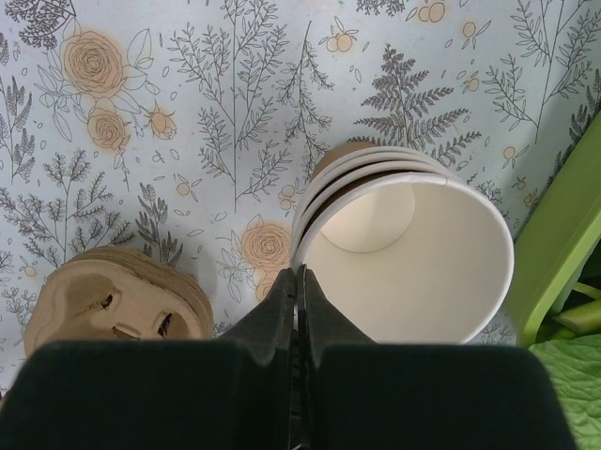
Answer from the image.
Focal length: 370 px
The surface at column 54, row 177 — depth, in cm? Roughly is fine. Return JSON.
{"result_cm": 27}
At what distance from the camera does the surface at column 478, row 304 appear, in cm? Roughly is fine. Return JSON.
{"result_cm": 16}
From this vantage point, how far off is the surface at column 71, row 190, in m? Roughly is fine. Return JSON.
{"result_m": 0.27}
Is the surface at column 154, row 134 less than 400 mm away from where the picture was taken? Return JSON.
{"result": true}
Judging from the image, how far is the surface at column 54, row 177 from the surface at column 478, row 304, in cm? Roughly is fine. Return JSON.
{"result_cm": 29}
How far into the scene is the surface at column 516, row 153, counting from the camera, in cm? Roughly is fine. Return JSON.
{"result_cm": 26}
